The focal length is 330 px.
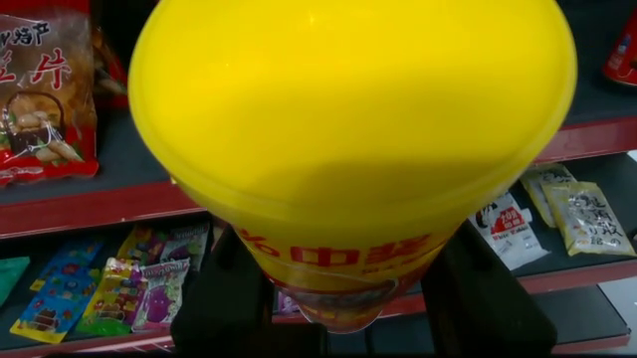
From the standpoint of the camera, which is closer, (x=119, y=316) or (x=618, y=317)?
(x=119, y=316)

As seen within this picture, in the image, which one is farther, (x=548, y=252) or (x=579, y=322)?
(x=579, y=322)

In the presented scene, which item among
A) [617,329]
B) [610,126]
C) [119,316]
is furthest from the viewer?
[617,329]

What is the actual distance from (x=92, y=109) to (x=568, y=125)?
1.832 feet

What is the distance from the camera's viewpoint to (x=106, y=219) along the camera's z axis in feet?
1.176

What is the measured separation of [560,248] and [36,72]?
3.120 feet

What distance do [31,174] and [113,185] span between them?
0.343 feet

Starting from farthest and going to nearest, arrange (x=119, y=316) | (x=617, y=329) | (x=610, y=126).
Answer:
(x=617, y=329) → (x=119, y=316) → (x=610, y=126)

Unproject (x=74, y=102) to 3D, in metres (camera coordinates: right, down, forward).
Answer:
(-0.291, -0.099, 0.382)

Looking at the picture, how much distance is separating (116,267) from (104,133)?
0.422 m

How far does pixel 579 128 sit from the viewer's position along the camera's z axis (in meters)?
0.347

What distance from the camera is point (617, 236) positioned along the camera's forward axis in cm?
69.6

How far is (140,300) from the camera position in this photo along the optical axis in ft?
2.183

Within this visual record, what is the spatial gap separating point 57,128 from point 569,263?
913mm

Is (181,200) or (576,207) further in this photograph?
(576,207)

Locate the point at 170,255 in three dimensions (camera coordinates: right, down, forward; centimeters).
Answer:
(-33.5, 15.8, 73.0)

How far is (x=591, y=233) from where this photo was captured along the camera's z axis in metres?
0.698

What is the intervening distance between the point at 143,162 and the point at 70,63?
0.507 ft

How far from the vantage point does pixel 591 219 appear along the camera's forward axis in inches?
28.30

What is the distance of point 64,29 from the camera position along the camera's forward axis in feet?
1.296

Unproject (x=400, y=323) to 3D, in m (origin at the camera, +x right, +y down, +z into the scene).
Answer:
(0.238, 0.403, 0.943)

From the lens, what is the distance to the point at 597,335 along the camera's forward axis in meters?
0.939

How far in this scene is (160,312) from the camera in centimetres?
64.6
